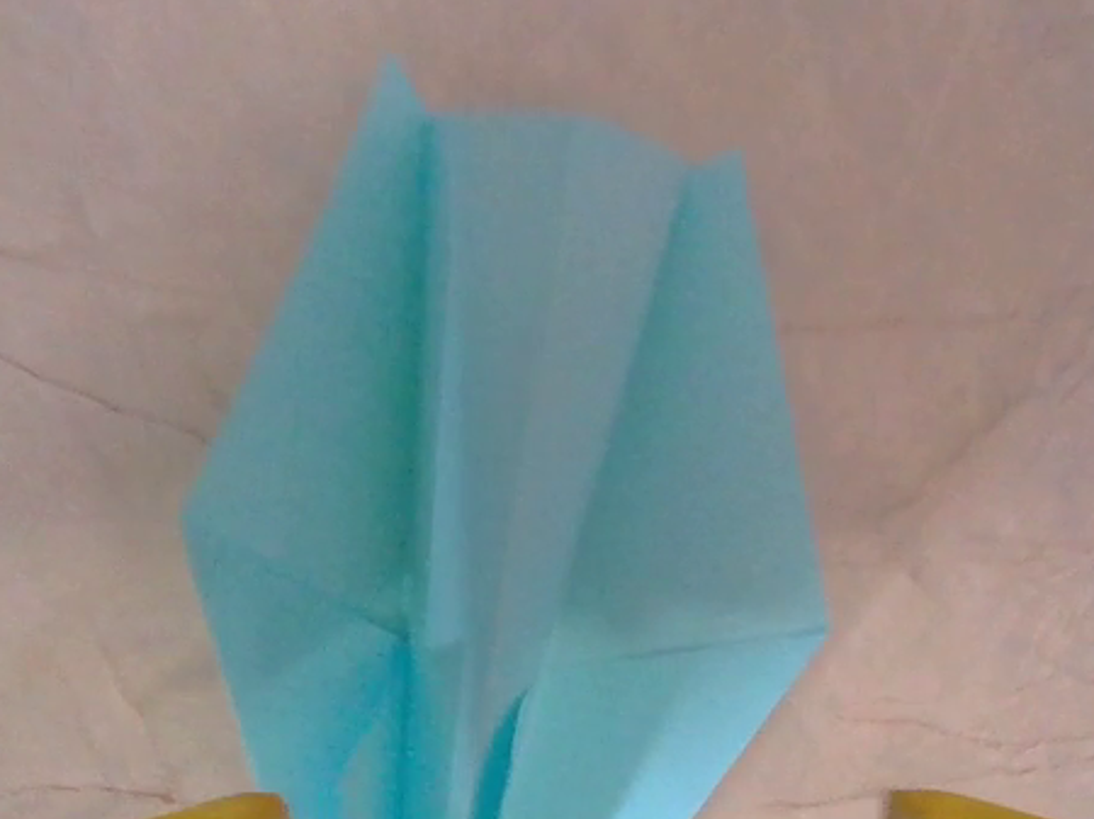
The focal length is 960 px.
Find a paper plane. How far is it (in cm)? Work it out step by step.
Location: (516, 531)
Endpoints: (207, 618), (803, 500)
Size in pixels = √((803 − 207)² + (618 − 500)²) = 608 px
Real size ≈ 12.1 cm
Depth = focal length × real size / size in pixels = 960 × 12.1 / 608 = 19.1 cm
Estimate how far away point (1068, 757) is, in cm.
21.1
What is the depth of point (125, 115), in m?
0.182
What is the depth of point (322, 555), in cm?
18.1
